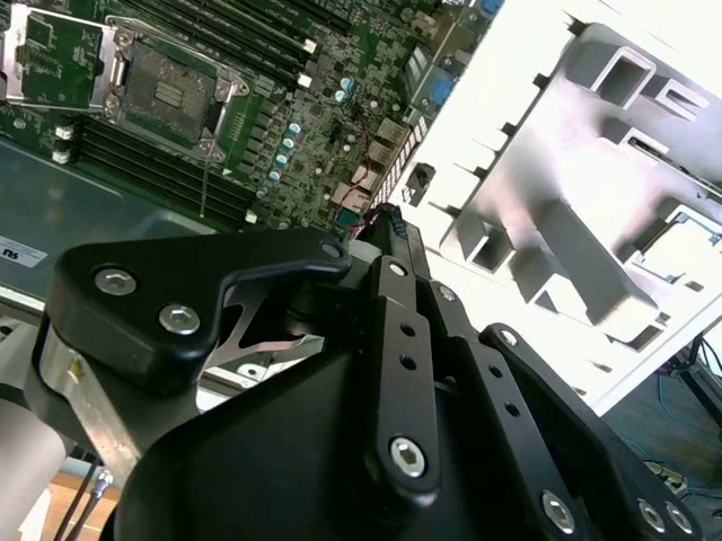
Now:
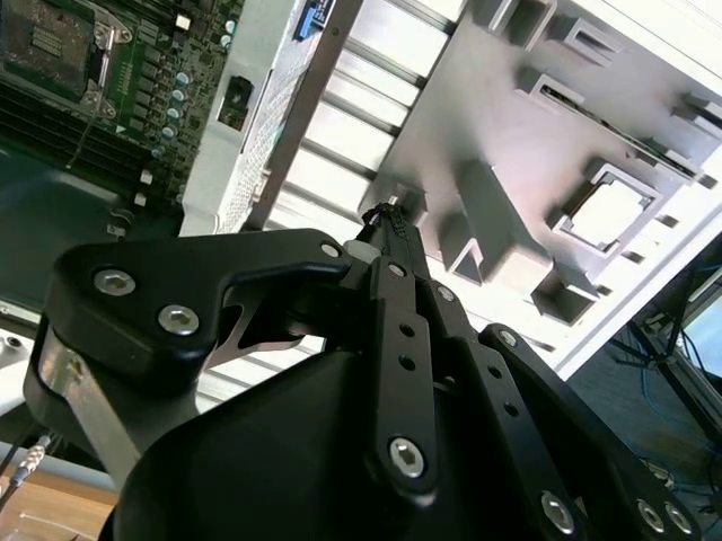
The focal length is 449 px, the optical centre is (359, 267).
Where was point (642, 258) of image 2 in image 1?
[701, 287]
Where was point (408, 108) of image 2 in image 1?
[496, 153]
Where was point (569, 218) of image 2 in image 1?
[641, 253]
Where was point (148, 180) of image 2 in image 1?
[253, 220]
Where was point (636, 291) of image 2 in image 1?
[694, 317]
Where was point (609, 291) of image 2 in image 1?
[668, 317]
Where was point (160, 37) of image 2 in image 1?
[275, 91]
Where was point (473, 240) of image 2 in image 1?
[557, 276]
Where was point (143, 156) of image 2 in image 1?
[249, 197]
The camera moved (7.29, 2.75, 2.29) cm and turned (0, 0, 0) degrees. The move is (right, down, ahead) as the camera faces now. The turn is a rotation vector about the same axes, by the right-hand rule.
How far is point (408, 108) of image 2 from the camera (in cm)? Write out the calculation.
Match in image 1: (496, 153)
Lens distortion: small
Without the rotation = (496, 153) rotated by (0, 0, 0) degrees = (496, 153)
Parallax in x = 496 - 408 = 88 px
Pixels from centre = 496 - 359 = 137 px
Depth = (focal length · move right - pixels from centre · move ahead) / parallax = (449 · 7.29 - 137 · 2.29) / 88 = (3273.21 - 313.73) / 88 = 2959.48 / 88 = 33.6 cm
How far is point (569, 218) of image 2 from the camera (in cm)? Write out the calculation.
Match in image 1: (641, 253)
Lens distortion: small
Without the rotation = (641, 253) rotated by (0, 0, 0) degrees = (641, 253)
Parallax in x = 641 - 569 = 72 px
Pixels from centre = 641 - 359 = 282 px
Depth = (focal length · move right - pixels from centre · move ahead) / parallax = (449 · 7.29 - 282 · 2.29) / 72 = (3273.21 - 645.78) / 72 = 2627.43 / 72 = 36.5 cm
